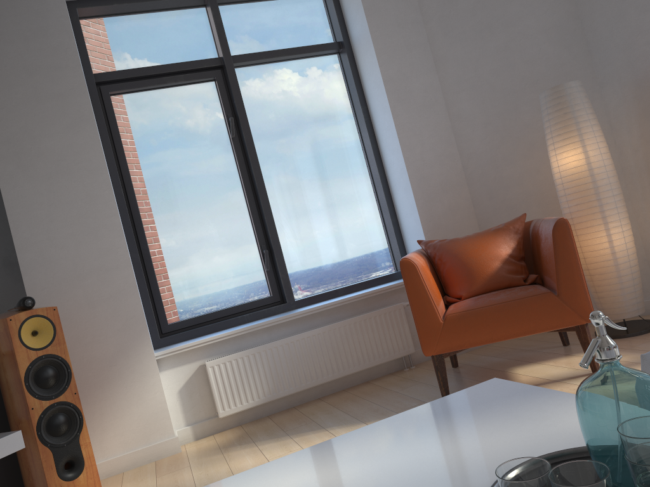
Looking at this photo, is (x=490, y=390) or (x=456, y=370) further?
(x=456, y=370)

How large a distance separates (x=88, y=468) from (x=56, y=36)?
2482 mm

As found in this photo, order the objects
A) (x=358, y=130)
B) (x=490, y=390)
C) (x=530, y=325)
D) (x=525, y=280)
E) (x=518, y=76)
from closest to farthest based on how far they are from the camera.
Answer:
(x=490, y=390)
(x=530, y=325)
(x=525, y=280)
(x=518, y=76)
(x=358, y=130)

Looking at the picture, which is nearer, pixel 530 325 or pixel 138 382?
pixel 530 325

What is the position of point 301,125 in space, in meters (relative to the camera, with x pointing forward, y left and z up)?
(4.30, 0.18, 0.90)

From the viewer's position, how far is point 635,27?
337 centimetres

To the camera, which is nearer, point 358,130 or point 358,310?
point 358,310

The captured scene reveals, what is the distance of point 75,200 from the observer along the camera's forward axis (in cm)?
333

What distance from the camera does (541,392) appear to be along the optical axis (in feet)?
4.48

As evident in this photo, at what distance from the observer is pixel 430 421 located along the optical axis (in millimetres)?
1369

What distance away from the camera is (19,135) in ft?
10.7

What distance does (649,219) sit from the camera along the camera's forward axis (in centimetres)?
359

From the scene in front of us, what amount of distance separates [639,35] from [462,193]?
1.45 m

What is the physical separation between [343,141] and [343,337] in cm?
155

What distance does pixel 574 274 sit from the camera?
9.09 feet

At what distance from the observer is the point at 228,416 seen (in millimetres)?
3590

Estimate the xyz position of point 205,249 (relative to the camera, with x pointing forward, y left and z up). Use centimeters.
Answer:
(399, 84, -4)

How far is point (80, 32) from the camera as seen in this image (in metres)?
3.76

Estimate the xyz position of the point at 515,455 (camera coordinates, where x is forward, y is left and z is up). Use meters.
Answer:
(1.05, -0.36, -0.40)

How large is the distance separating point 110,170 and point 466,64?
102 inches

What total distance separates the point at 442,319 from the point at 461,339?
14cm

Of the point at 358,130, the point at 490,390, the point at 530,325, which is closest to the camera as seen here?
the point at 490,390

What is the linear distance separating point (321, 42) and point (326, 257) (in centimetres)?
169
